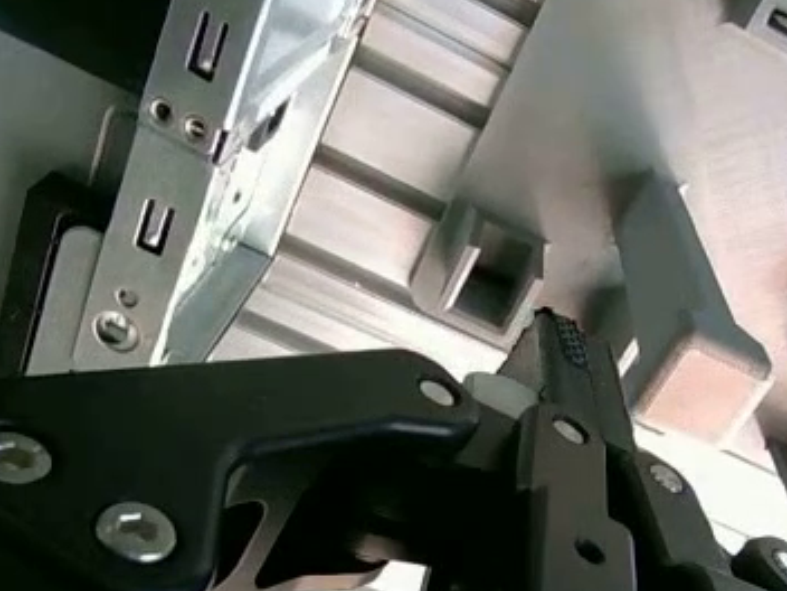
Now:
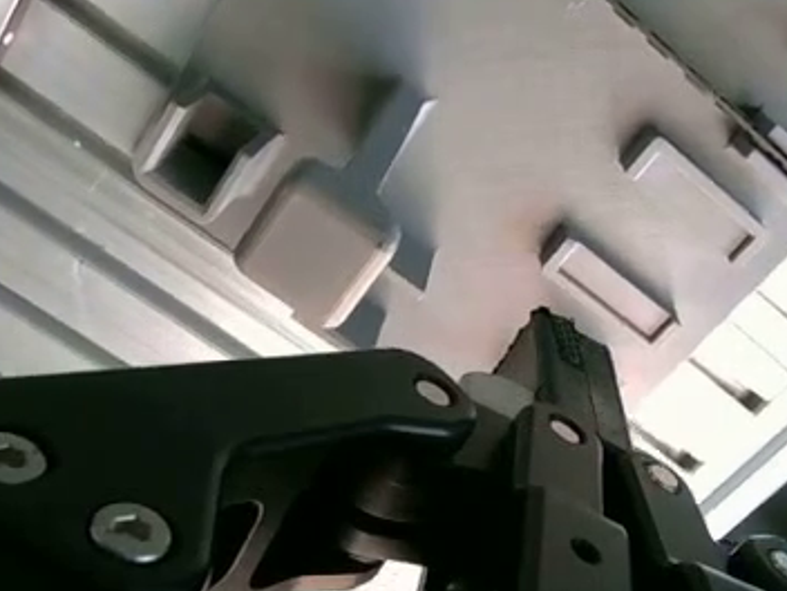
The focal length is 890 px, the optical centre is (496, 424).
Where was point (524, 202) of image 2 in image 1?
[778, 259]
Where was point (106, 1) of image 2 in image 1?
[375, 158]
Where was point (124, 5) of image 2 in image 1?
[394, 160]
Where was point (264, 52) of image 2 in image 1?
[524, 174]
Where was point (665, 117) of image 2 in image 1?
out of view
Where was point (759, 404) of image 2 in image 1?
out of view
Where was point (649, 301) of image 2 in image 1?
out of view
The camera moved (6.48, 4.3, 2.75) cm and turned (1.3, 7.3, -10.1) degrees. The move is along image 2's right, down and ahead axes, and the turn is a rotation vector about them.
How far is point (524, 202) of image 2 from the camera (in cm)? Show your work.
In image 1: (778, 259)
Lens distortion: small
With the camera's turn undone = (778, 259) rotated by (-1.3, -7.3, 10.1) degrees = (679, 325)
Shift in x = 679 - 524 = 155 px
Pixels from centre = 679 - 496 = 183 px
Depth = (focal length * move right - pixels from centre * move ahead) / shift = (890 * 6.48 - 183 * 2.75) / 155 = (5767.2 - 503.25) / 155 = 5263.95 / 155 = 34.0 cm
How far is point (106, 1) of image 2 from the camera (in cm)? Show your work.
In image 1: (375, 158)
Lens distortion: small
With the camera's turn undone = (375, 158) rotated by (-1.3, -7.3, 10.1) degrees = (307, 147)
Shift in x = 307 - 106 = 201 px
Pixels from centre = 307 - 496 = -189 px
Depth = (focal length * move right - pixels from centre * move ahead) / shift = (890 * 6.48 - (-189) * 2.75) / 201 = (5767.2 - (-519.75)) / 201 = 6286.95 / 201 = 31.3 cm
